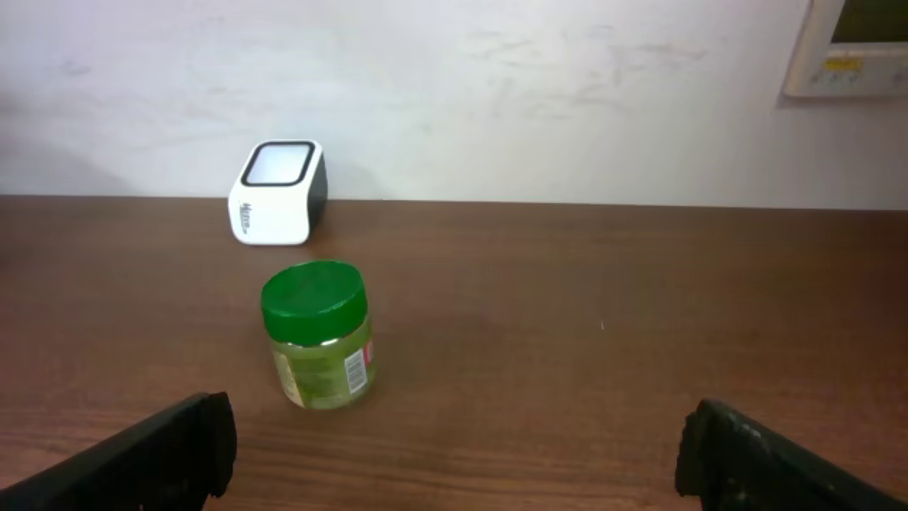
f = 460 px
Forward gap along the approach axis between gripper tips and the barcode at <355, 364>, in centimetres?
17.4
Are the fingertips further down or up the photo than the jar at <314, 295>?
down
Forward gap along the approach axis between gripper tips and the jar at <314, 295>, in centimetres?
18.0
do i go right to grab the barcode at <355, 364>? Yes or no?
no
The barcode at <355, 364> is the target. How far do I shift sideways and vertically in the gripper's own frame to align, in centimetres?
6.4 to the left, 12.1 down
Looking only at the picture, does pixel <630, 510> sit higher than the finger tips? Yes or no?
no
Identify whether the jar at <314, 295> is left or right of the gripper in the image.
left
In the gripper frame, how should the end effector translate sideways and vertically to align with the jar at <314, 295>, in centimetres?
8.6 to the left, 7.3 down
